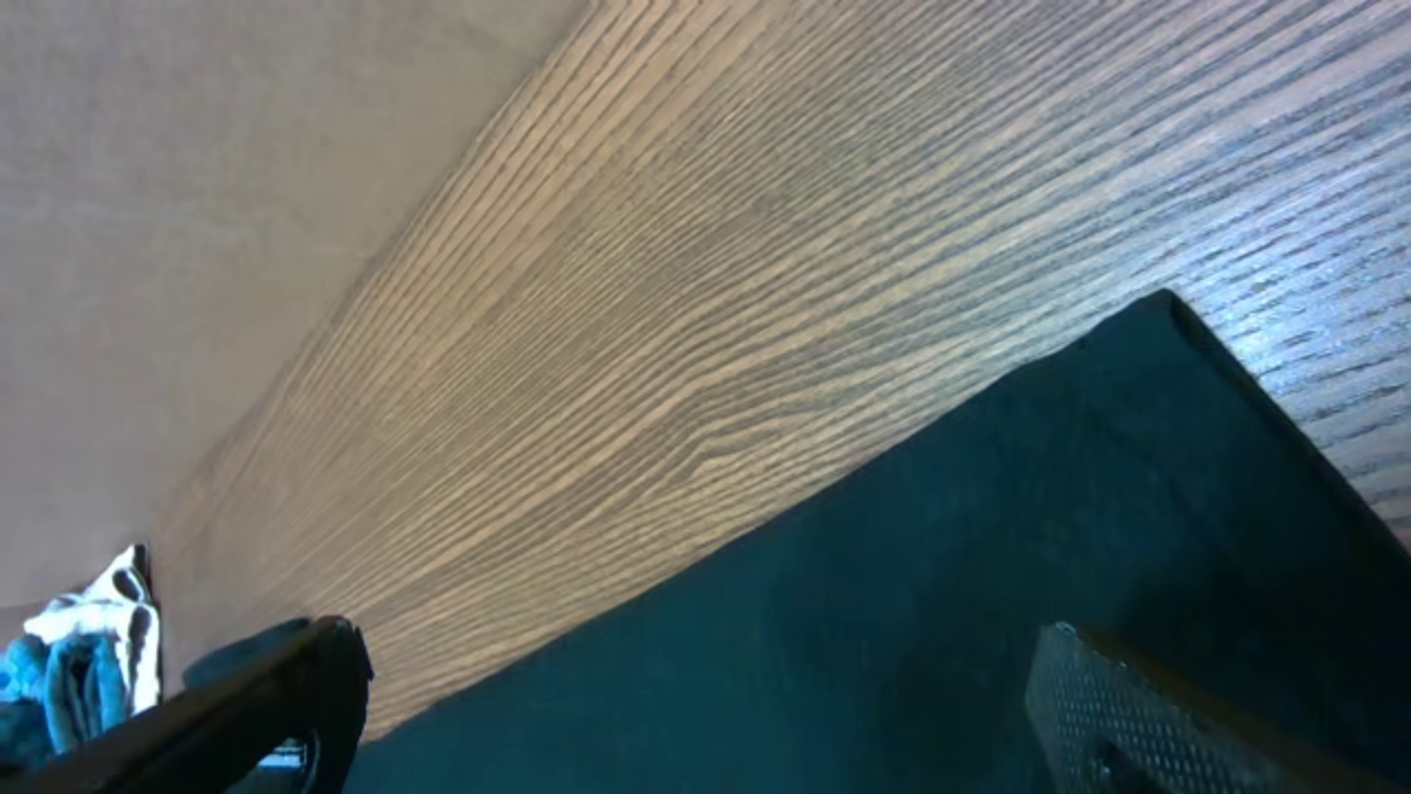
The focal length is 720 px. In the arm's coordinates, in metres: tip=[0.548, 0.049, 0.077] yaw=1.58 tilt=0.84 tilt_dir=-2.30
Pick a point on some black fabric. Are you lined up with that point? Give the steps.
Black fabric: at (1114, 499)
Where the gripper would land if lowered vertically: (937, 579)
Error right in the picture ≈ 0.036 m
Error up in the picture ≈ 0.019 m
Picture right, in the arm's axes = (cos(yaw), sin(yaw)) = (cos(1.58), sin(1.58)) = (-0.009, 1.000)
Picture up, in the arm's axes = (-sin(yaw), cos(yaw)) = (-1.000, -0.009)
Move = error right · picture right + error up · picture up = 0.036 · (-0.009, 1.000) + 0.019 · (-1.000, -0.009) = (-0.019, 0.036) m
New position = tip + move = (0.548, 0.049) + (-0.019, 0.036) = (0.529, 0.085) m
Distance to move = √((-0.019)² + 0.036²) = 0.041 m
Lined up (within 0.02 m)? 0.041 ≥ 0.02, so no
